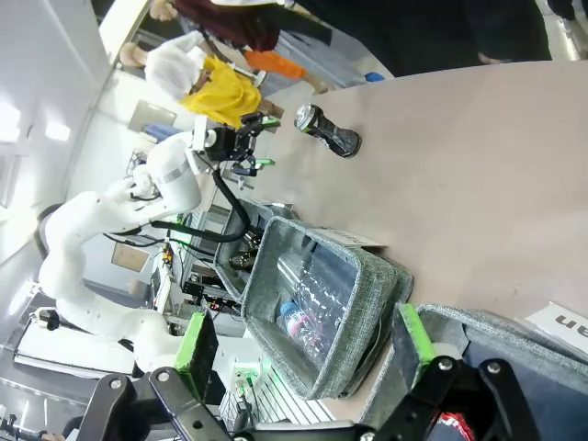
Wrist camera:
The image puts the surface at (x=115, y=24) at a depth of three hundred sixty-nine centimetres.
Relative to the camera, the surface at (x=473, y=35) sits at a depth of forty-five centimetres.
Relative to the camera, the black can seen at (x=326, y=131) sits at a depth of sixty-one centimetres.
